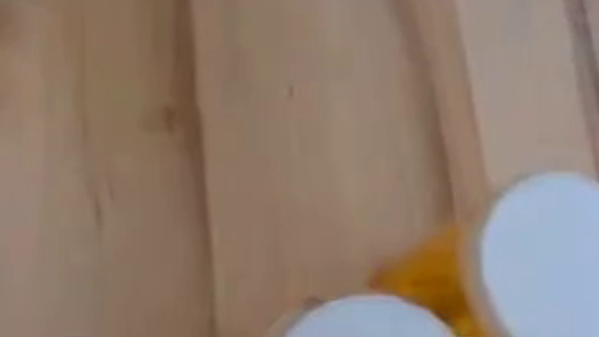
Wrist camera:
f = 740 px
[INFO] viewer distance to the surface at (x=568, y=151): 10.2 inches
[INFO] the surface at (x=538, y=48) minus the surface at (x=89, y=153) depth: 2.7 inches
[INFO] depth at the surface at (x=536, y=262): 6.3 inches
